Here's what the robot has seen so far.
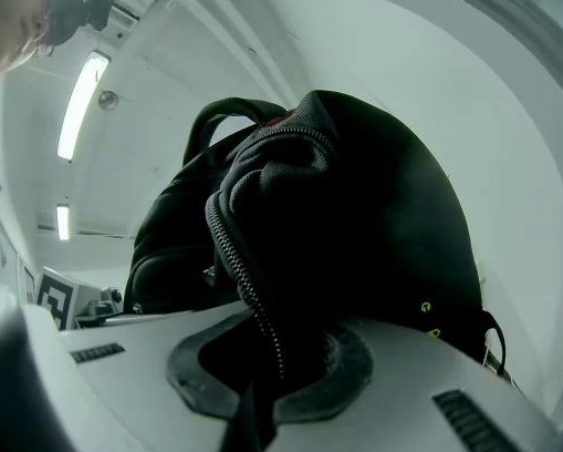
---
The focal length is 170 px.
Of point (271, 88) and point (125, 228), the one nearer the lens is point (271, 88).
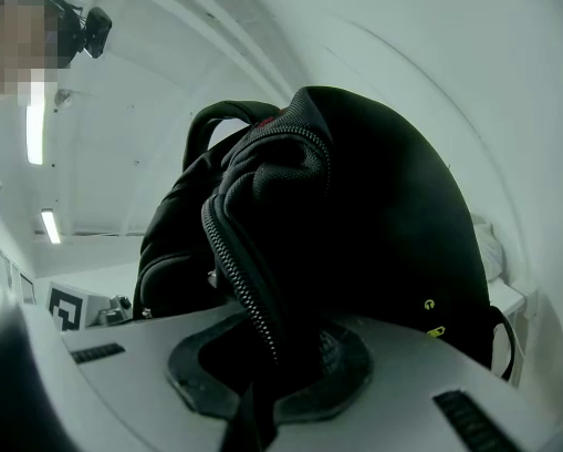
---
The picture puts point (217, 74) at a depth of 1.54 metres.
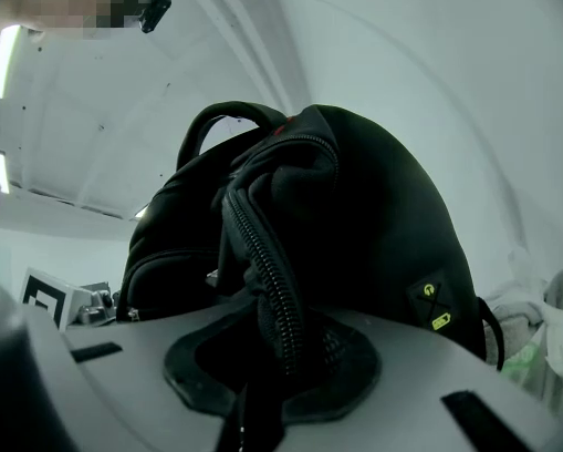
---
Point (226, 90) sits 1.78 metres from the camera.
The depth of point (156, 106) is 1.62 metres.
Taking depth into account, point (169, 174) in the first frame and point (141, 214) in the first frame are 1.43 metres apart.
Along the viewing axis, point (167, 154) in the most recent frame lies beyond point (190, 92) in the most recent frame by 0.89 metres.
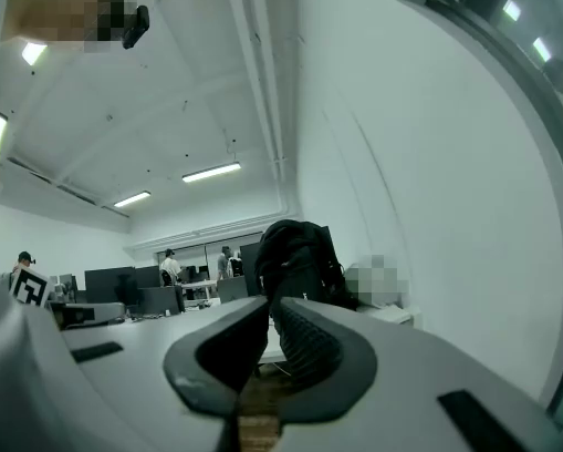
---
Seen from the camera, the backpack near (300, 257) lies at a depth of 0.58 metres.
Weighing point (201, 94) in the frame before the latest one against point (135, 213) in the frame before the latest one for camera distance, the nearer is point (201, 94) in the frame before the latest one.
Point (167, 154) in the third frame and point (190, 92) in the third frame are 1.34 metres apart.
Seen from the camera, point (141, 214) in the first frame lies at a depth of 3.14 metres.
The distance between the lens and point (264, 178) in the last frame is 3.82 metres.
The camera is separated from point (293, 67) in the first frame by 1.57 metres.
